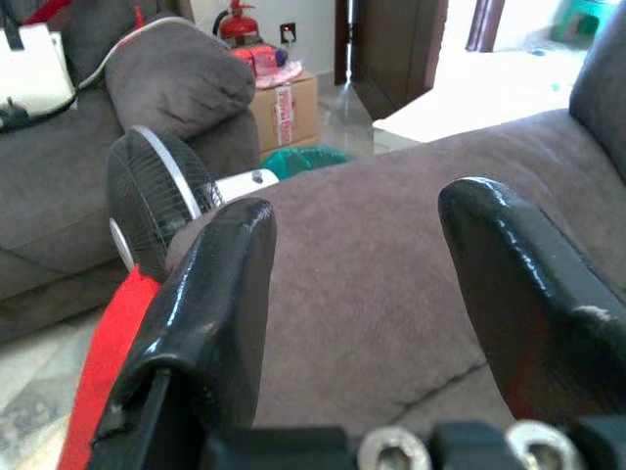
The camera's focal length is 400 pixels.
What's the camera's distance to pixel (594, 138)? I need it in centimeters.
approximately 53.4 cm

What's the camera depth reading for pixel (294, 382)? I need it in centimeters.
approximately 32.5 cm

What is the distance between the camera and pixel (350, 260)? I need it in centimeters.
approximately 36.9 cm

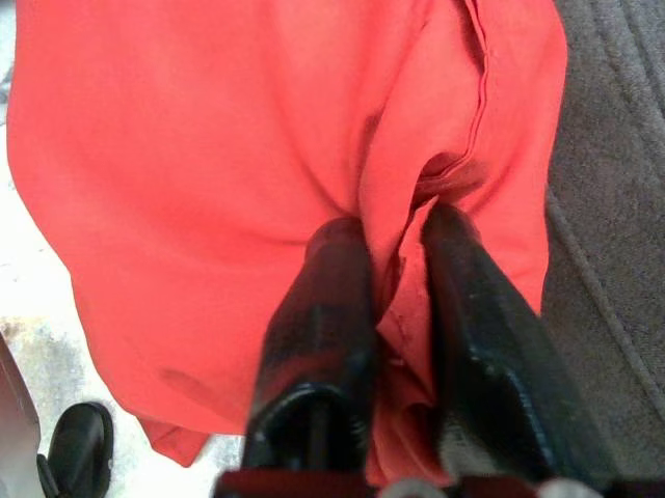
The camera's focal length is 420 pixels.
What's the camera's distance to pixel (145, 281)? I need it in centimeters.
approximately 12.0 cm

What's the camera depth reading for pixel (454, 72)? I need it in centimeters.
approximately 8.0 cm

What is the distance between the camera and pixel (167, 30)? I need it in centimeters.
approximately 10.9 cm

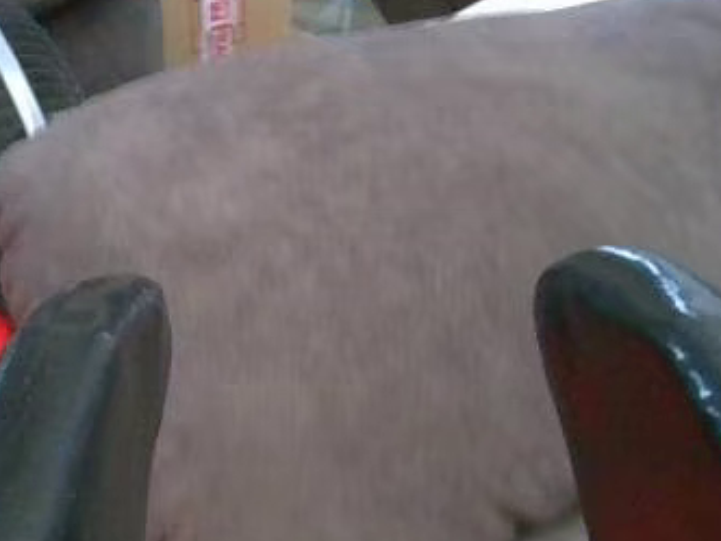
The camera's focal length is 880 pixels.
What's the camera's distance to pixel (313, 426)? I need it in centimeters.
approximately 31.9 cm

What's the camera depth reading for pixel (283, 207)? I need it in centimeters.
approximately 35.2 cm

What is the distance between the camera and pixel (370, 246)? I need it in centimeters.
approximately 35.2 cm

